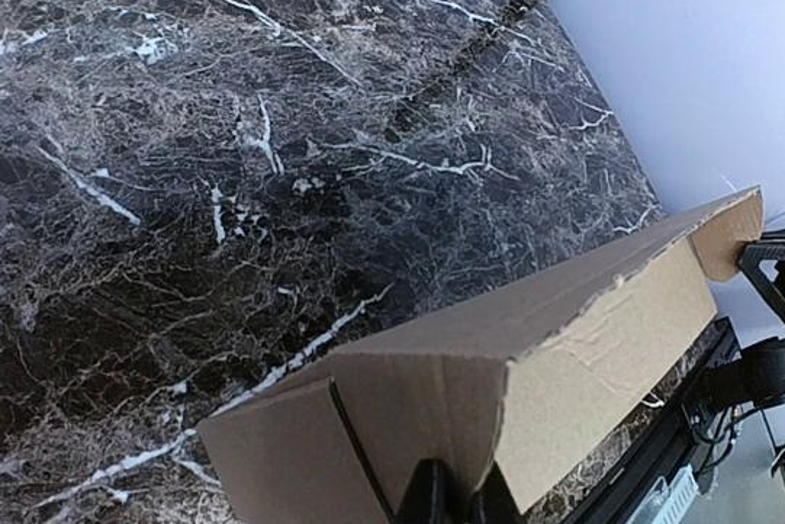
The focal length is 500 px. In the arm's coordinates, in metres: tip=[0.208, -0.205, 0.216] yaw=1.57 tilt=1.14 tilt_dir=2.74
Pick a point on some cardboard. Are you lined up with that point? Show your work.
Cardboard: at (311, 478)
Spot straight below the gripper: (400, 482)
Offset right in the picture ≈ -0.007 m
Offset up in the picture ≈ 0.001 m
Picture right, in the arm's axes = (cos(yaw), sin(yaw)) = (cos(1.57), sin(1.57)) = (0.001, 1.000)
Picture up, in the arm's axes = (-sin(yaw), cos(yaw)) = (-1.000, 0.001)
Move = offset right × picture right + offset up × picture up = -0.007 × (0.001, 1.000) + 0.001 × (-1.000, 0.001) = (-0.001, -0.007) m
New position = tip + move = (0.208, -0.205) + (-0.001, -0.007) = (0.207, -0.212) m
Length of the move = √((-0.001)² + (-0.007)²) = 0.007 m
Lined up (within 0.02 m)? 0.007 < 0.02, so yes
